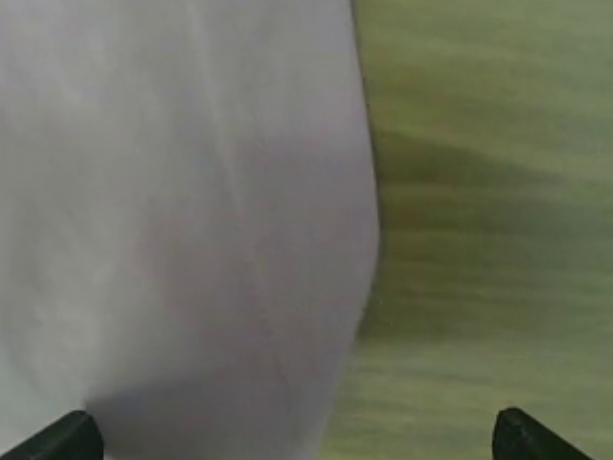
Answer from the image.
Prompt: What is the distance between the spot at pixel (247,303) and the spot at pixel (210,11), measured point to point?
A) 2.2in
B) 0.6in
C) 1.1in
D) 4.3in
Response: A)

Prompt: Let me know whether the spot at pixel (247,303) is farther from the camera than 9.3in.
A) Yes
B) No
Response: B)

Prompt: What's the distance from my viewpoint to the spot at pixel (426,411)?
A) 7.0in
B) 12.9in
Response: A)

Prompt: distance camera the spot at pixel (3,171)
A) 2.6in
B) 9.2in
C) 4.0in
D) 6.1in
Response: D)

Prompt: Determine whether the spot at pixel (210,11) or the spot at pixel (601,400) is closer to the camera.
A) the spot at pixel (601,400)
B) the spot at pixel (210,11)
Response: B)

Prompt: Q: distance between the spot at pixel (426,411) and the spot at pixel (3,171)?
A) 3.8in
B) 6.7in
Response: A)

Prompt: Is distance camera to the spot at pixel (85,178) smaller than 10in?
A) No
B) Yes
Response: B)

